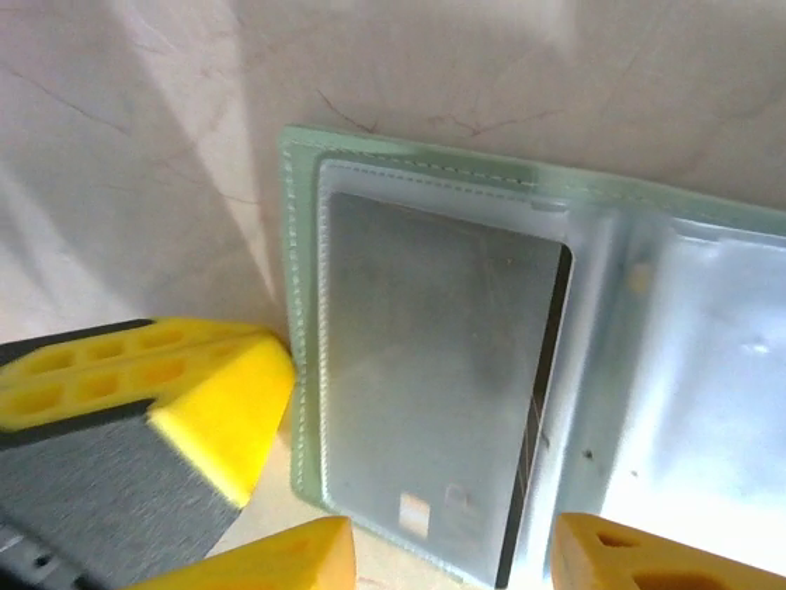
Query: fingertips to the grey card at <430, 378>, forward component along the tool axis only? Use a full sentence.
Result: The gripper's remaining advance to be level with the grey card at <430, 378> is 3.6 centimeters.
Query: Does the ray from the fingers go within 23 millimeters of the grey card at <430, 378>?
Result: yes
